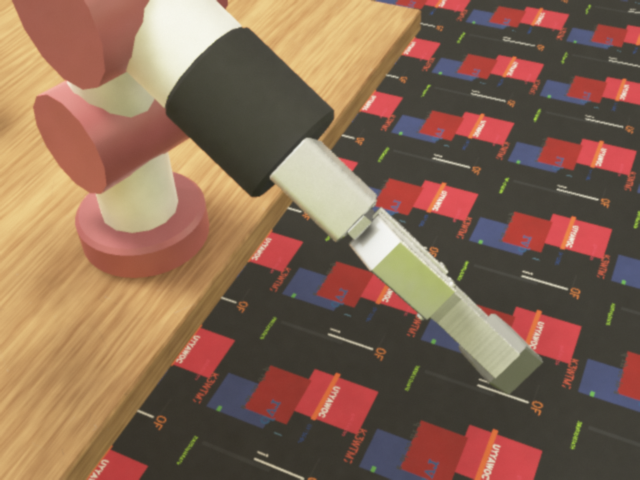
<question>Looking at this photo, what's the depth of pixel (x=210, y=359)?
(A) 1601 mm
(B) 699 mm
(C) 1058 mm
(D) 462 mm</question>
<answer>A</answer>
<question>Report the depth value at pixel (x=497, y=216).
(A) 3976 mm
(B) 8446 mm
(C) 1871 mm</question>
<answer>C</answer>
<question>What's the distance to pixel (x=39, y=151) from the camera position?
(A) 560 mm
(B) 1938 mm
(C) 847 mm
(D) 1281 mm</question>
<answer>C</answer>
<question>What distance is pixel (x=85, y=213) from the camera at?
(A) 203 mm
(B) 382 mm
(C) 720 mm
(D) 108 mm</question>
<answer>C</answer>
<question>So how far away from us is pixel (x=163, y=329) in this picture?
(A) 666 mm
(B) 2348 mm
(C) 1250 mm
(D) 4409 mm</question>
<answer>A</answer>
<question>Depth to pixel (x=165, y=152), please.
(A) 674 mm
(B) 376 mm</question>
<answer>A</answer>
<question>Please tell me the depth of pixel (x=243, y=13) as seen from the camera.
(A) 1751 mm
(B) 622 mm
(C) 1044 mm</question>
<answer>C</answer>
